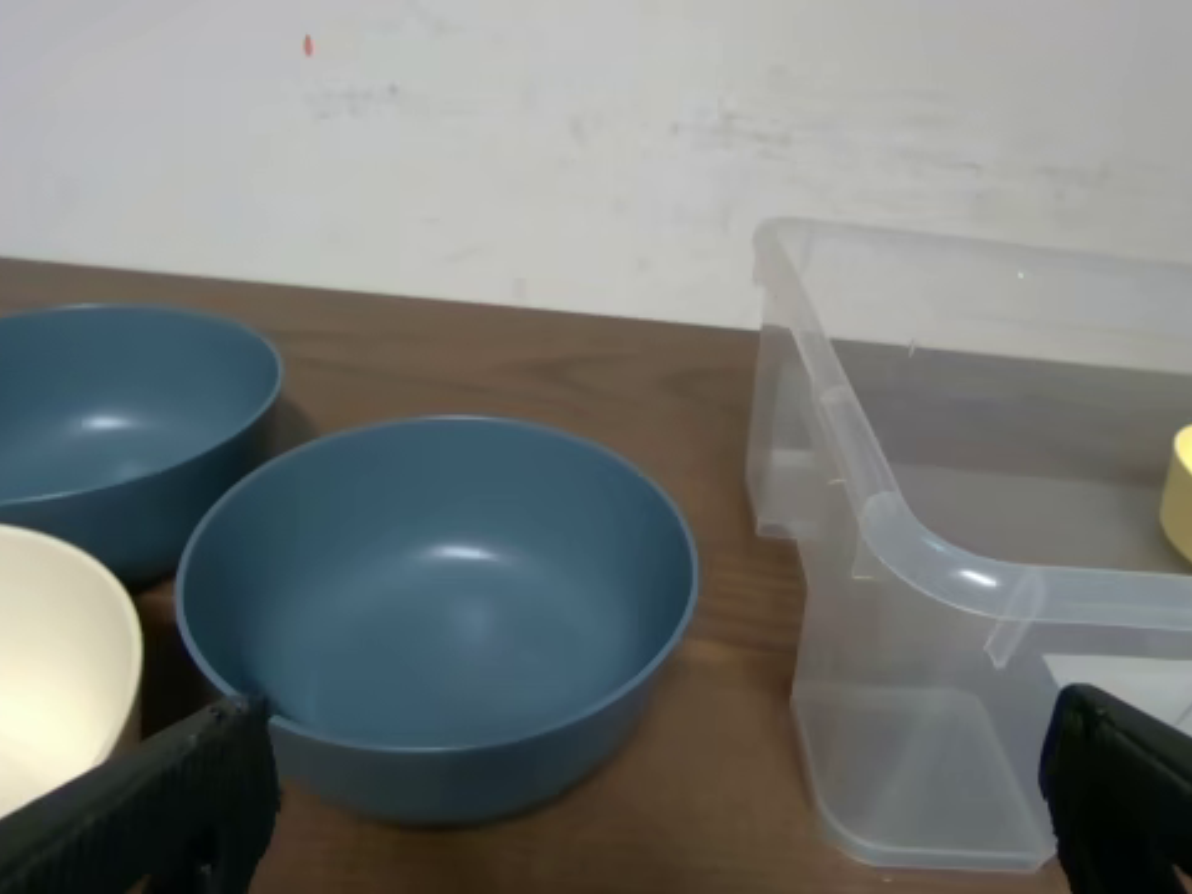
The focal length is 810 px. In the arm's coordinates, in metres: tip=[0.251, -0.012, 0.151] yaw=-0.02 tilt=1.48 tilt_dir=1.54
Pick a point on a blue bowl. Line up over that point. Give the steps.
Blue bowl: at (68, 420)
Spot straight below the gripper: below the image
Offset right in the image ≈ -0.267 m
Offset up in the image ≈ 0.280 m
Image right, in the arm's axes = (cos(yaw), sin(yaw)) = (cos(-0.02), sin(-0.02)) = (1.000, -0.020)
Image up, in the arm's axes = (-sin(yaw), cos(yaw)) = (0.020, 1.000)
Move = offset right × image right + offset up × image up = -0.267 × (1.000, -0.020) + 0.280 × (0.020, 1.000) = (-0.261, 0.285) m
New position = tip + move = (0.251, -0.012) + (-0.261, 0.285) = (-0.010, 0.273) m
Length of the move = √((-0.261)² + 0.285²) = 0.386 m
Already lined up (within 0.02 m)? 0.386 ≥ 0.02, so no
